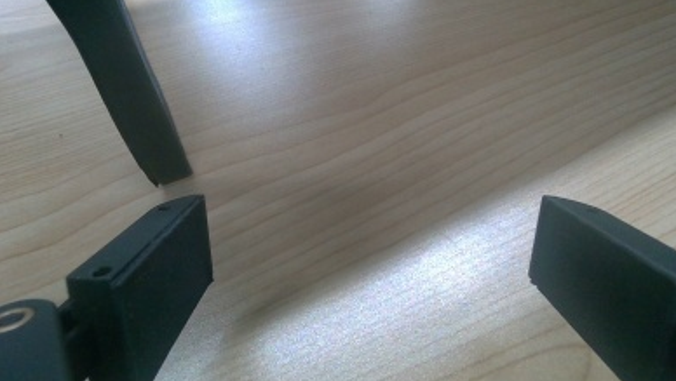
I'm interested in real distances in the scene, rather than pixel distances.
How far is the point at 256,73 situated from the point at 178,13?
0.084 meters

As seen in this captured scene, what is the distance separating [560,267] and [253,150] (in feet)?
0.386

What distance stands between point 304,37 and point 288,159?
93mm

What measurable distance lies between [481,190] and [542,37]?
0.124m

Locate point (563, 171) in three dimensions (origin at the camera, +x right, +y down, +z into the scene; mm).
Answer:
(90, -8, 151)

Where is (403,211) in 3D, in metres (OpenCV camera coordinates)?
(0.024, 0.008, 0.139)

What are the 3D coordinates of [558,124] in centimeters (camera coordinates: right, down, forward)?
(9.8, -3.0, 16.8)

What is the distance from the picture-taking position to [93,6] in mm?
90

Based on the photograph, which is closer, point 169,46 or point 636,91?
point 636,91

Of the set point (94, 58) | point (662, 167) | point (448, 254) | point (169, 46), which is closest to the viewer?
point (94, 58)

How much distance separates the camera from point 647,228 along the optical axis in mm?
134

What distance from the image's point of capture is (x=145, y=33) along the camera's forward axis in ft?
0.705

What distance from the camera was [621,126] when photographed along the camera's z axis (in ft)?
0.548

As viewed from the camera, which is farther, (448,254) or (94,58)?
(448,254)

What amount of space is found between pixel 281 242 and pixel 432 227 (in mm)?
54

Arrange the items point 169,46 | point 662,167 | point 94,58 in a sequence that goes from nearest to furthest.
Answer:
point 94,58 → point 662,167 → point 169,46

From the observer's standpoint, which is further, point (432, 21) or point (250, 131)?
point (432, 21)

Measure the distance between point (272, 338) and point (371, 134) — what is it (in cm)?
9.2

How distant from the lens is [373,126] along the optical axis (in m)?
0.167

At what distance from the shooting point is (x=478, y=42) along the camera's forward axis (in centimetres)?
20.8

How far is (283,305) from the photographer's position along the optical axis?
0.118 m

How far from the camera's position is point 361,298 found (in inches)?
4.69

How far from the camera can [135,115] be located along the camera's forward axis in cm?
11.5
